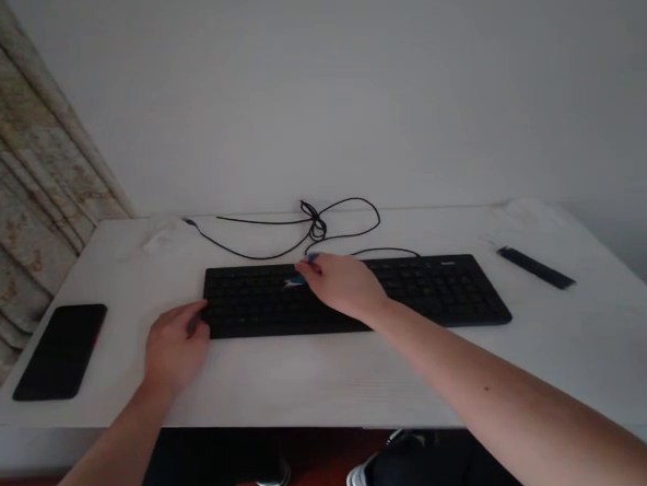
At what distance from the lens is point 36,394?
14.77 inches

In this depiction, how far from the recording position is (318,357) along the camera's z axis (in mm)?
425

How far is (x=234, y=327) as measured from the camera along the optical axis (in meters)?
0.450

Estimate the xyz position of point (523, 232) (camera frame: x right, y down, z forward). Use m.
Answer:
(0.324, -0.025, 0.633)

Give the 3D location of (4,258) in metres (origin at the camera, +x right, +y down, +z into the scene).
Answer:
(-0.394, 0.027, 0.363)

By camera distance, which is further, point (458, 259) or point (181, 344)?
point (458, 259)

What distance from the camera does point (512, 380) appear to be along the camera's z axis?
0.977ft

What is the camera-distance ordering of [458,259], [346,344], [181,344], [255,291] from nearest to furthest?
[181,344] < [346,344] < [255,291] < [458,259]

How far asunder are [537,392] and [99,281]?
56.0 cm

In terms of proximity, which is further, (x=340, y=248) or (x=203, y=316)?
(x=340, y=248)

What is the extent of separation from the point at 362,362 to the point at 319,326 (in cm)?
7.4

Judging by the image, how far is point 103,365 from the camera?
16.30 inches

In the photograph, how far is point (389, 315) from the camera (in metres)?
0.374

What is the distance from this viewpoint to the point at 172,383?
0.366 metres

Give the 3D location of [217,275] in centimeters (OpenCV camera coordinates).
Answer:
(-16.6, 6.8, 51.5)

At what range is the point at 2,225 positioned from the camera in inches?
13.51

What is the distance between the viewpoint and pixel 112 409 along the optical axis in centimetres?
38.5

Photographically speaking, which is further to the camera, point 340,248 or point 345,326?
point 340,248

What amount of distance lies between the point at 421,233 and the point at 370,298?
28.0 centimetres

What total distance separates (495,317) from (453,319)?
0.054 m

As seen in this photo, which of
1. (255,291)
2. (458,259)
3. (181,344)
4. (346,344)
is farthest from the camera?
(458,259)

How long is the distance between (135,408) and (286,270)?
296 millimetres

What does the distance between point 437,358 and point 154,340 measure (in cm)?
30.8
